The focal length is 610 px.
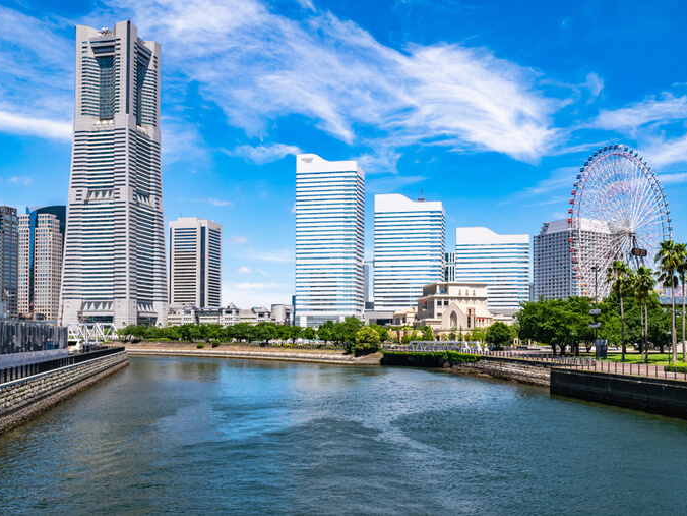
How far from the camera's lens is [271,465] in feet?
144

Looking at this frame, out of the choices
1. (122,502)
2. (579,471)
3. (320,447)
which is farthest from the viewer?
(320,447)

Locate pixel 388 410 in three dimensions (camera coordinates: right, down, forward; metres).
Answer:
(5.17, 17.44, 69.65)

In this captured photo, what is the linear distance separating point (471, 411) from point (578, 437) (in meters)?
16.3

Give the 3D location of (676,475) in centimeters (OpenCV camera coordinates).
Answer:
(2222, 1453, 4077)

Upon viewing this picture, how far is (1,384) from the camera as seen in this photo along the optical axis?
53.5m

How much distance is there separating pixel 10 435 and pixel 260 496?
2899 centimetres

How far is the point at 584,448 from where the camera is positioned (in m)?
49.0

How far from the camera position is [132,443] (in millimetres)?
50723

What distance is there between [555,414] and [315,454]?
30.7 meters

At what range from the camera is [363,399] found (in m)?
79.6

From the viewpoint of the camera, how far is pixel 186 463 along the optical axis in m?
44.2

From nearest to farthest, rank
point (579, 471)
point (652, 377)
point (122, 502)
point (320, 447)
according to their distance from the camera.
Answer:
point (122, 502), point (579, 471), point (320, 447), point (652, 377)

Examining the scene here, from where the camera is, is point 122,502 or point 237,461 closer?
point 122,502

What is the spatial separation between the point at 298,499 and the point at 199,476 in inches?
324

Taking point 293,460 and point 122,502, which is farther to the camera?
point 293,460

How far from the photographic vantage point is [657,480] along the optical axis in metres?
39.9

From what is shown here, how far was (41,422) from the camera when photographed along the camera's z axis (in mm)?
60441

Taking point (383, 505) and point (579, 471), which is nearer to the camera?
point (383, 505)

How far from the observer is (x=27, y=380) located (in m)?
62.4

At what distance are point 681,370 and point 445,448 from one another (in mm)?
36119

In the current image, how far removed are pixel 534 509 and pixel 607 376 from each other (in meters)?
43.5

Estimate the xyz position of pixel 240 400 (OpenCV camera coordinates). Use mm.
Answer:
(-13397, 18483, 78994)
